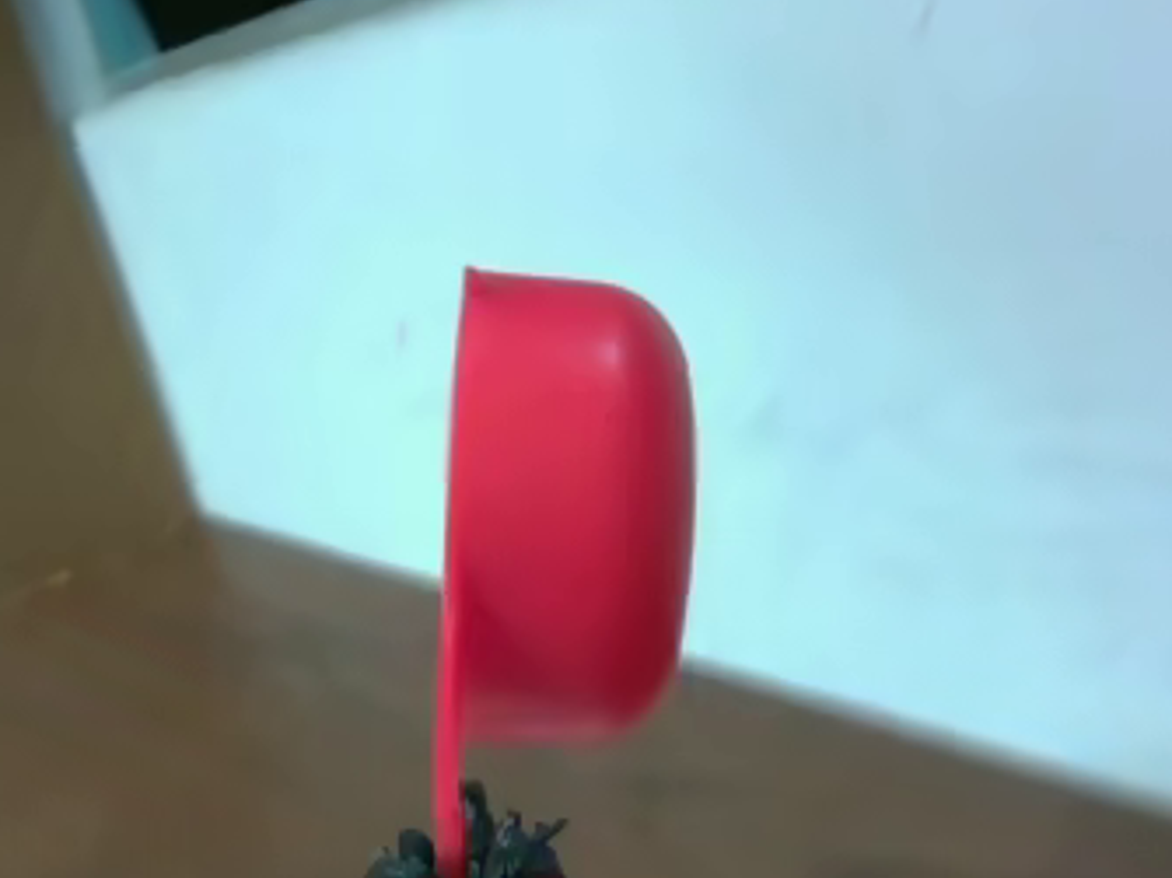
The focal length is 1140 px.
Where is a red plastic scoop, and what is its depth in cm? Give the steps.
Pixel: (572, 393)
Edges: (447, 576), (684, 589)
Size in the image = √((684 − 447)² + (589 − 576)²) = 237 px
Real size ≈ 2.2 cm
Distance from the camera = focal length × real size / size in the image = 1140 × 2.2 / 237 = 10.6 cm
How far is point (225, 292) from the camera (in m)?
0.841
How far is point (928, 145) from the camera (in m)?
0.411
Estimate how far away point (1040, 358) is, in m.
0.414
